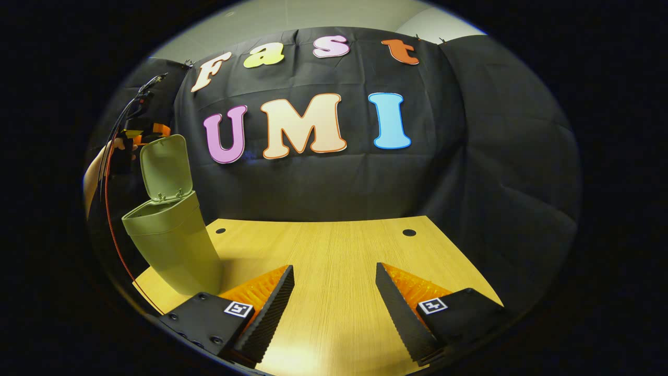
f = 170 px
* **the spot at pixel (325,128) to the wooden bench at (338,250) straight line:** 56.7cm
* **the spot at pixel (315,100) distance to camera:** 65.1cm
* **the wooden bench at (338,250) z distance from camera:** 54.4cm
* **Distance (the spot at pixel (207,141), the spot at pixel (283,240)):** 74.8cm
